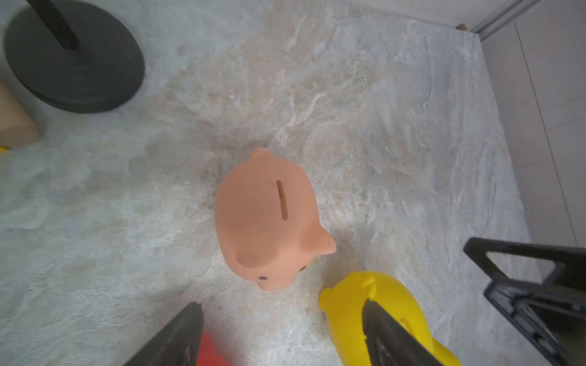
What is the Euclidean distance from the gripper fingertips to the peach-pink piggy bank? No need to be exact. Around 7cm.
